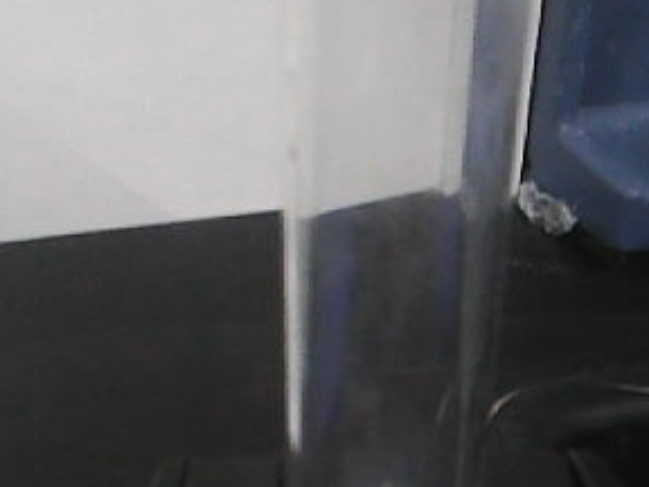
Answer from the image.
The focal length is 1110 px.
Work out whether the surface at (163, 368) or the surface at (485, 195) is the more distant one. The surface at (163, 368), it's more distant.
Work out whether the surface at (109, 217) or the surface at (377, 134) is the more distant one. The surface at (109, 217), it's more distant.
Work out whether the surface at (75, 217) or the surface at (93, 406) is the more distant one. The surface at (75, 217), it's more distant.
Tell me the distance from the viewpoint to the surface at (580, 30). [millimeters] The camera is 565 mm from the surface at (580, 30).
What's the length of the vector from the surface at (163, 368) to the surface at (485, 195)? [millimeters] That's roughly 413 mm.
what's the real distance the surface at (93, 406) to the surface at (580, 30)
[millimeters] Roughly 302 mm in a straight line.
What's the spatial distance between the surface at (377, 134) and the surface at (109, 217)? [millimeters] Approximately 520 mm.
